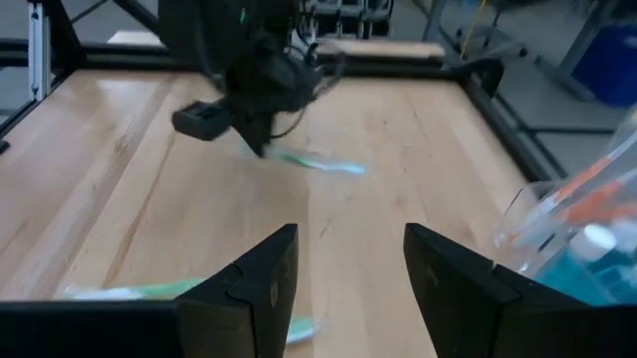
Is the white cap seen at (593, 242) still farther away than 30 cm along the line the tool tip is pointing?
no
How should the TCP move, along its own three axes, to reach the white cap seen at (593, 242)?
It's 0.205 m to the right, 0.077 m down and 0.122 m forward.
